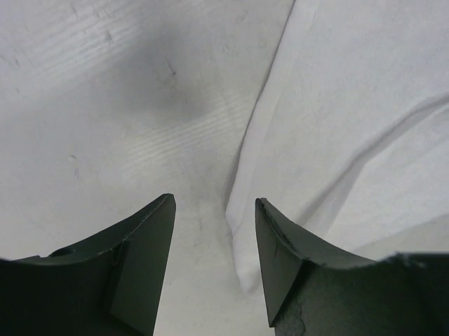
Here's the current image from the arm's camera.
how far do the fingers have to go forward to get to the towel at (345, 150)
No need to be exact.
Around 10 cm forward.
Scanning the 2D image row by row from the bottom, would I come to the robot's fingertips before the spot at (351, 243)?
No.
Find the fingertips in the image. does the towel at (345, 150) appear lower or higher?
The towel at (345, 150) is higher in the image.
